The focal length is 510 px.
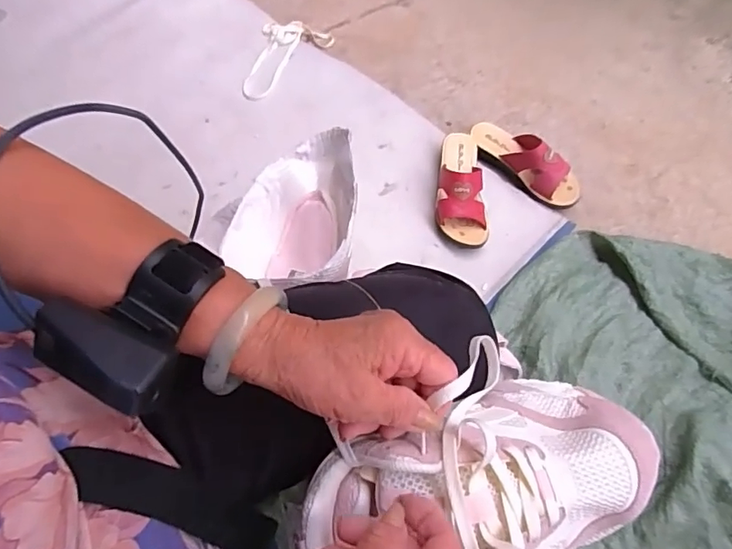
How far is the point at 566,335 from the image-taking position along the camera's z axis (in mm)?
831

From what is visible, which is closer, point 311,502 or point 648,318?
point 311,502

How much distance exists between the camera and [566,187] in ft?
3.061

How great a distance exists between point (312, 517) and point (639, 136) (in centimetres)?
100.0

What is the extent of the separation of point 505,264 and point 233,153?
1.824ft

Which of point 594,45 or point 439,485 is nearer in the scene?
point 439,485

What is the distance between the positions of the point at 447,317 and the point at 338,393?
0.453 feet

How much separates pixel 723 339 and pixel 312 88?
2.815ft

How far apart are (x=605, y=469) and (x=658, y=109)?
3.149ft

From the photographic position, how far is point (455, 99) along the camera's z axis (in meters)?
1.049

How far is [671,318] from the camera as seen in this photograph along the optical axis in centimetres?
82.3

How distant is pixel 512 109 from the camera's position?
1050mm

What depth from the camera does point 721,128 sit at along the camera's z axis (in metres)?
1.019

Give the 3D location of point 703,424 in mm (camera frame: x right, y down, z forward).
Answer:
(485, 216, 736)

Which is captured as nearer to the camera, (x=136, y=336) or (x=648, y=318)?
(x=136, y=336)

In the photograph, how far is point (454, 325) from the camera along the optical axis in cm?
37.1

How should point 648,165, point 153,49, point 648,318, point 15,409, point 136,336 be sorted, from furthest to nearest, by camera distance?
point 153,49 > point 648,165 > point 648,318 > point 136,336 > point 15,409

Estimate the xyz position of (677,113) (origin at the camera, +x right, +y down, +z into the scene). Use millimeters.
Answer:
(625, -323, 1025)

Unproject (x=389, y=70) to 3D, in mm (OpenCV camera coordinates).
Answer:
(48, -426, 1070)

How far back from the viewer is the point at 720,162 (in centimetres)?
98.0

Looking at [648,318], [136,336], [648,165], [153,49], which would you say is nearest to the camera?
[136,336]

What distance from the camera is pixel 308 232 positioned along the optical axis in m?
0.537
